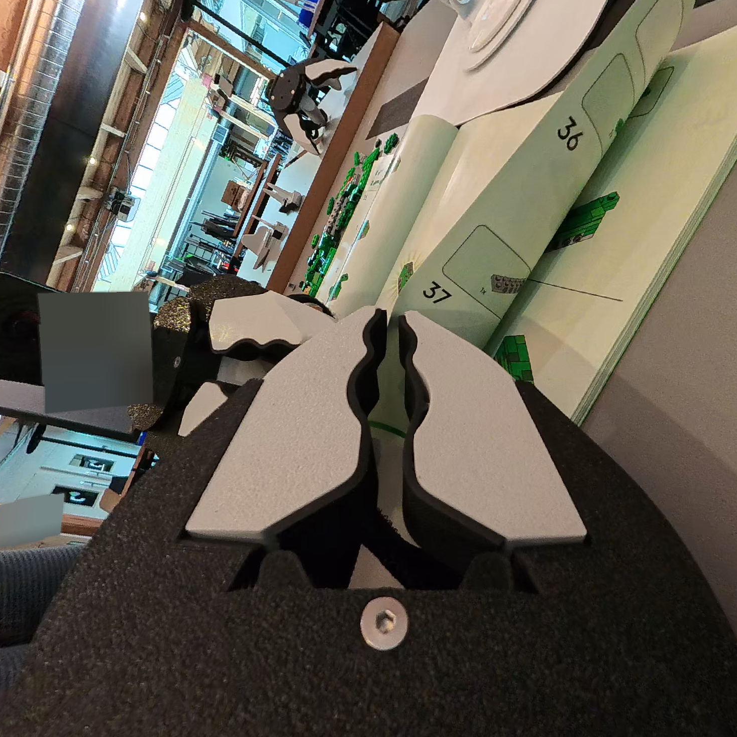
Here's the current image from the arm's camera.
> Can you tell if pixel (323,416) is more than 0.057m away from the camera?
yes
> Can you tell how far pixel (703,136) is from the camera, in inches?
4.3in, roughly.
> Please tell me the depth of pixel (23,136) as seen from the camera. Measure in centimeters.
Around 376.7cm.
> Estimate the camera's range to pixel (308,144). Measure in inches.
Somewhere near 26.5in.
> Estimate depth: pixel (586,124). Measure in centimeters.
11.8cm, roughly.
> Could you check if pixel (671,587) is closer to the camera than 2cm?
no
